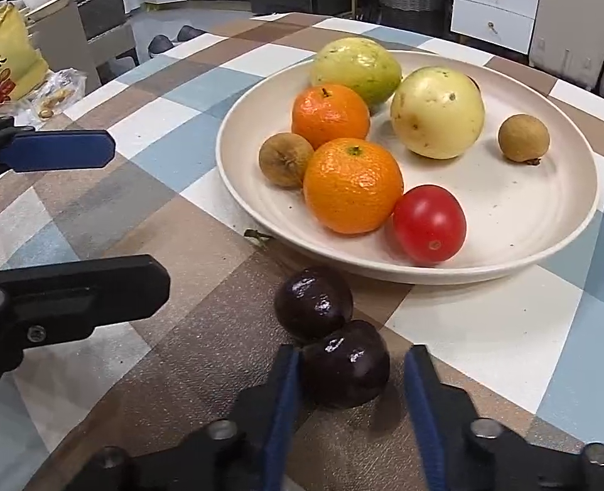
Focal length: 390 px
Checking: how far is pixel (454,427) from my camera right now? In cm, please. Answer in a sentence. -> From where the picture was taken, pixel (454,427) is about 8cm away.
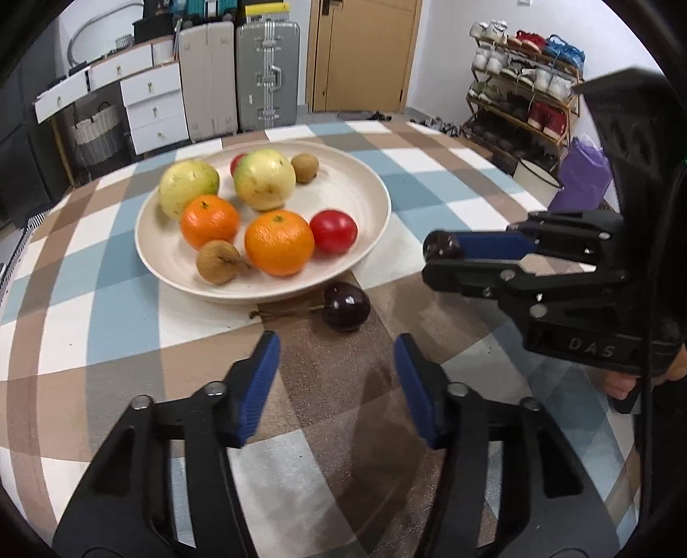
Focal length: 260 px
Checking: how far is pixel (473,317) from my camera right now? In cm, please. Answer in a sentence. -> From where the picture was taken, pixel (473,317) is about 19cm away.
